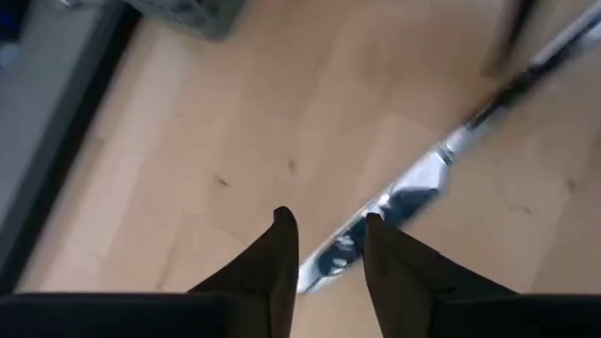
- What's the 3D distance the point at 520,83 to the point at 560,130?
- About 2.9 centimetres
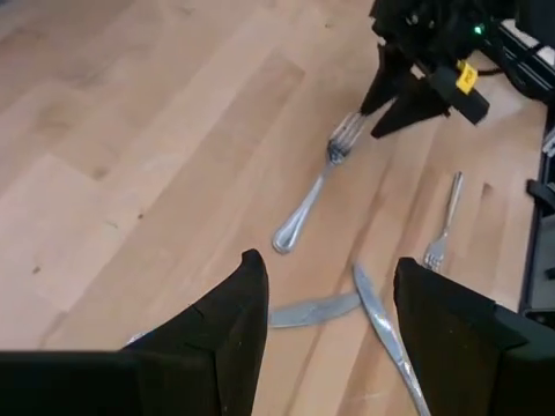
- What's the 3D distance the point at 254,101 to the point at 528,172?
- About 44.5 centimetres
